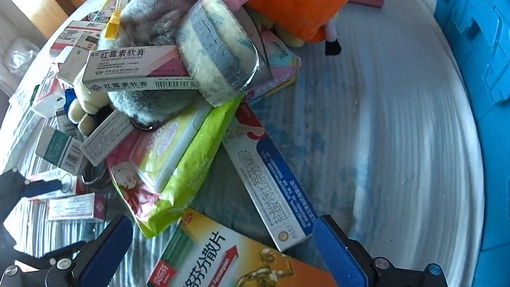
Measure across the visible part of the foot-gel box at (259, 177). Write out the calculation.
Real size ~ 3.9 cm
Endpoints: (245, 186), (286, 163)
Size in the image = sqrt((286 - 245)**2 + (186 - 163)**2) = 47 px
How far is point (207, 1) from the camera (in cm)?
12.7
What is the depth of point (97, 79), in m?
0.129
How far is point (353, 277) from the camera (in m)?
0.065
